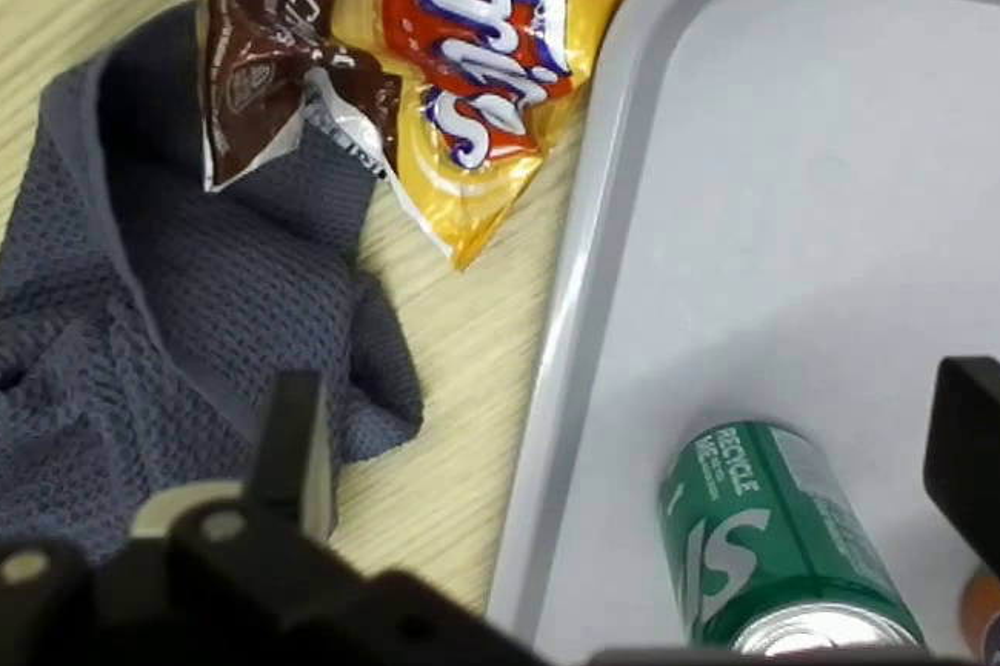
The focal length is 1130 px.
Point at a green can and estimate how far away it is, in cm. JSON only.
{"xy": [773, 560], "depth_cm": 28.6}
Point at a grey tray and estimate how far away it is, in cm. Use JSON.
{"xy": [971, 137], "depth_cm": 33.3}
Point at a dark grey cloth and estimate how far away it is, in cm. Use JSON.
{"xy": [179, 291], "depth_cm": 33.1}
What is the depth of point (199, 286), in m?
0.332
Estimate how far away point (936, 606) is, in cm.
37.7
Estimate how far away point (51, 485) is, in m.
0.356
